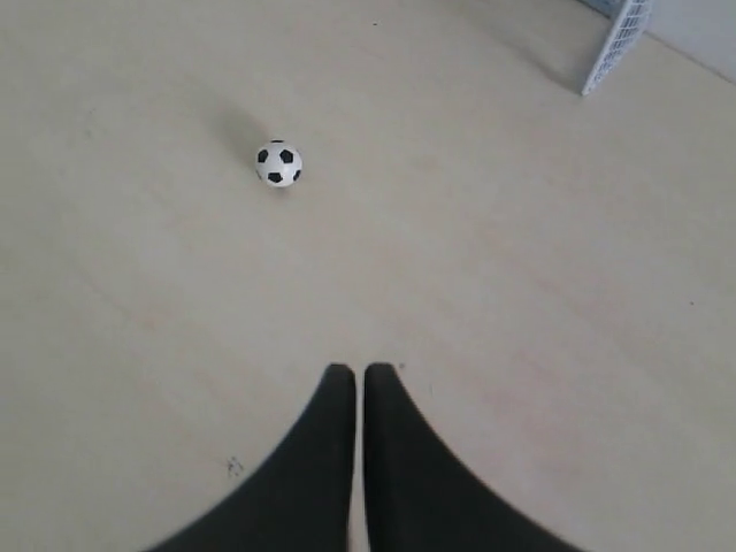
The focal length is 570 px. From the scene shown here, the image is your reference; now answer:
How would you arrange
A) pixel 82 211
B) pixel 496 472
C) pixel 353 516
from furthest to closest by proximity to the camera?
1. pixel 82 211
2. pixel 496 472
3. pixel 353 516

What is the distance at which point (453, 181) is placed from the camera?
1.433ft

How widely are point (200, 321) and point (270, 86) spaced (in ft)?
0.679

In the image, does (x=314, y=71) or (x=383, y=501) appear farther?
(x=314, y=71)

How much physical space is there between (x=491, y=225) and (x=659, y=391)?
0.155 metres

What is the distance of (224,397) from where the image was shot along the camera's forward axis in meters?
0.381

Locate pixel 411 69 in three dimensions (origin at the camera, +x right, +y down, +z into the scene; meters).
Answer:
(0.038, -0.155, 0.480)

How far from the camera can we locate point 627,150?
0.442 m

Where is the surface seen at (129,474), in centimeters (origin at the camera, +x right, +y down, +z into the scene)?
(-15.1, 14.1, 36.5)

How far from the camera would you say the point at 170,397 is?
0.382 metres

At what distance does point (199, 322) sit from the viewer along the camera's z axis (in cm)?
40.1

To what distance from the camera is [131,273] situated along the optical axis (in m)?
0.418

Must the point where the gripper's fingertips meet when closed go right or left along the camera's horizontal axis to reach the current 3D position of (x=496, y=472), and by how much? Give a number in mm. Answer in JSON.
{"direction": "right", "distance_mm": 82}

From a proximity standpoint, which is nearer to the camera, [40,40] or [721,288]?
[721,288]

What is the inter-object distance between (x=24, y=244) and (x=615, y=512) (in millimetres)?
446

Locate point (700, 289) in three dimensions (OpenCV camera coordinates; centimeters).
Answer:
(23.2, 2.5, 39.6)

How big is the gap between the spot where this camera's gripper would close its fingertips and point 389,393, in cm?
2.1

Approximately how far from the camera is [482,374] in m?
0.379

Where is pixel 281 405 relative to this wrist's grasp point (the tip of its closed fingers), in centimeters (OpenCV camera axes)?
(-5.6, 6.9, 25.7)

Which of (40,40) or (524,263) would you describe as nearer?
(524,263)

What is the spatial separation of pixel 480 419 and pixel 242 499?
32.1 centimetres

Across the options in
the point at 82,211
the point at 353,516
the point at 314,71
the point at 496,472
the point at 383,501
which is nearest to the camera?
the point at 383,501

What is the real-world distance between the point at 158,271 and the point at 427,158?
0.221 metres

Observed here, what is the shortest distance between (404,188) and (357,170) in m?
0.040

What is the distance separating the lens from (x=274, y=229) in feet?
1.401

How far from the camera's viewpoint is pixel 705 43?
0.454 m

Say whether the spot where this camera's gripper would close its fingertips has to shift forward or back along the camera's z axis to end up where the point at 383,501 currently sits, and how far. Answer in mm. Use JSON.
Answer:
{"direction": "back", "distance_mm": 47}
